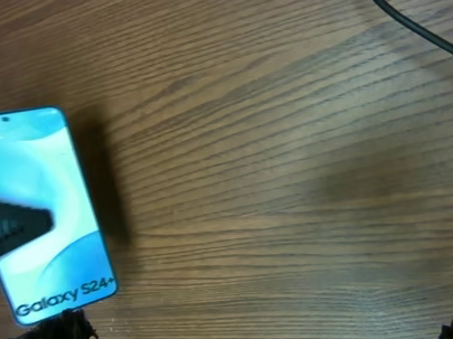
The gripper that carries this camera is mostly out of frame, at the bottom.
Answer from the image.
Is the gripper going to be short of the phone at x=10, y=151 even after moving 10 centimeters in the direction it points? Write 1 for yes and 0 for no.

1

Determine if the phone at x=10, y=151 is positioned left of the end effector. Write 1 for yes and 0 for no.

1

